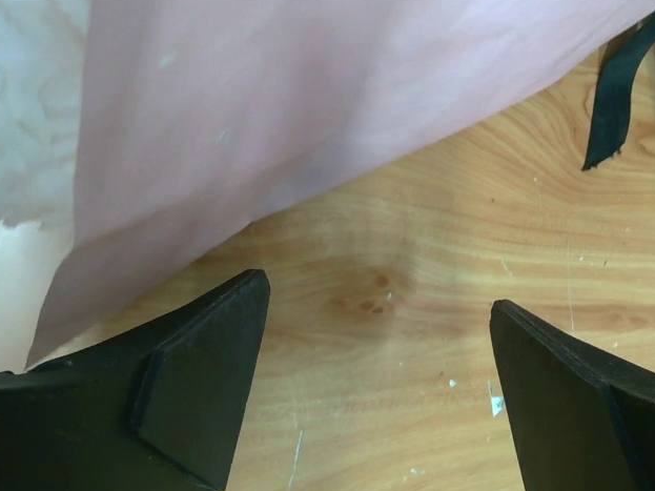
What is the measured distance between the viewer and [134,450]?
76mm

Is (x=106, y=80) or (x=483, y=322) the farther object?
(x=483, y=322)

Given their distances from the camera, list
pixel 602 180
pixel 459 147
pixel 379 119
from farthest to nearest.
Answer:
pixel 602 180
pixel 459 147
pixel 379 119

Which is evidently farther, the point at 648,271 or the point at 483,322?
the point at 648,271

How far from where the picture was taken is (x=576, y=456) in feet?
0.261

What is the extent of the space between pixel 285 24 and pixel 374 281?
91 millimetres

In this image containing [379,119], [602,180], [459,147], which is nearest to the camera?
[379,119]

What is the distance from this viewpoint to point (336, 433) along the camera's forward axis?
0.172 m

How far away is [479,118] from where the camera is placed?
0.176 metres

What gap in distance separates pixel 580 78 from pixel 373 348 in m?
0.153

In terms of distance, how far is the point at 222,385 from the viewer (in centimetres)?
11.6

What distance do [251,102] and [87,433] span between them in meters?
0.099

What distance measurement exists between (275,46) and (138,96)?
0.041 meters

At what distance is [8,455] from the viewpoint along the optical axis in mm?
56

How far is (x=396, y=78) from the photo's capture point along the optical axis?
150mm

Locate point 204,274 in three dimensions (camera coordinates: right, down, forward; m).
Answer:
(-0.039, 0.009, 0.150)

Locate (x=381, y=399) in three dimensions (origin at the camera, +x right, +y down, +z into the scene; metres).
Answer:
(0.021, 0.060, 0.177)

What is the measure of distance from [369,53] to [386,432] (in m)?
0.141

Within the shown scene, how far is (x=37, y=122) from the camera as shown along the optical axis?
4.85 inches

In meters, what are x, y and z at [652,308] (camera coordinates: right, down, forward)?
(0.178, 0.035, 0.230)

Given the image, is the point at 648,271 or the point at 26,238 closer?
the point at 26,238

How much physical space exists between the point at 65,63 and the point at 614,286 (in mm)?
243

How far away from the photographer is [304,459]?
0.168 metres
